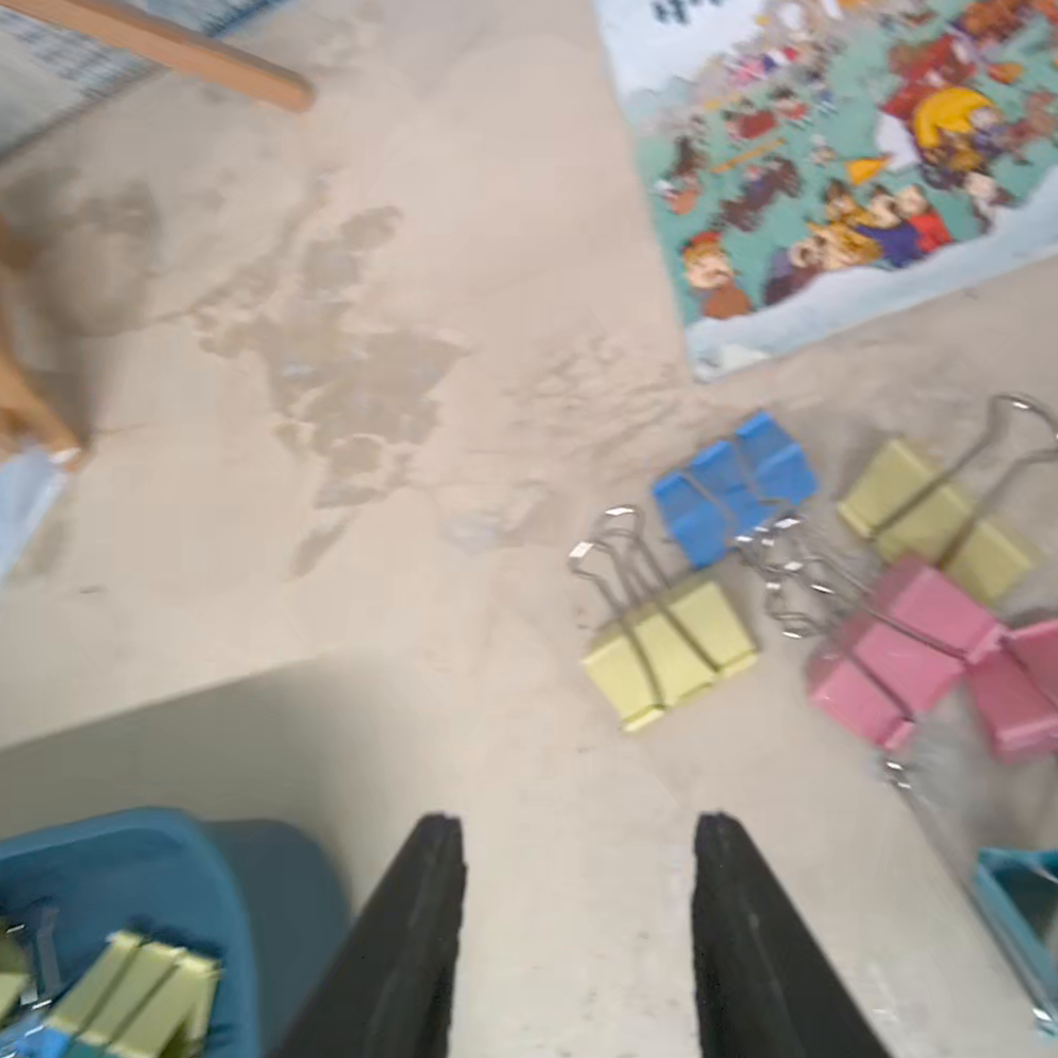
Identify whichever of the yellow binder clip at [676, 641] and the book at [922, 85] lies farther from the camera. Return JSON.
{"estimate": "book"}

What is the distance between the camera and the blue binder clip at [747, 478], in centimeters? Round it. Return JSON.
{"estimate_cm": 24}

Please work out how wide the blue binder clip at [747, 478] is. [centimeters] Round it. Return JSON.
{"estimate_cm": 3}

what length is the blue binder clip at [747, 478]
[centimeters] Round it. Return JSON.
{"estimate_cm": 5}

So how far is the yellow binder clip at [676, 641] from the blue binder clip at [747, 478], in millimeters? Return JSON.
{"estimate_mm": 56}

